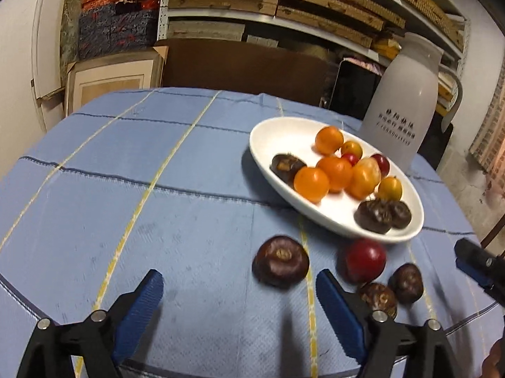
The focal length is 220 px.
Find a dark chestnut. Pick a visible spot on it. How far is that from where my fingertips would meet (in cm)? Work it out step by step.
Where the fingertips would meet: at (238, 271), depth ≈ 13.1 cm
Dark chestnut: at (280, 260), depth ≈ 15.0 cm
Forward = object depth − fingertip depth = 15.0 − 13.1 = 1.9 cm
Right of the fingertips ≈ 3.0 cm
Down from the fingertips ≈ -0.3 cm
Distance = √(forward² + right² + down²) = √(1.9² + 3.0² + (-0.3)²) = 3.6 cm
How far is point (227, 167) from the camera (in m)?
0.253
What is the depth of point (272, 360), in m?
0.117
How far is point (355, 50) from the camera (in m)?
0.765
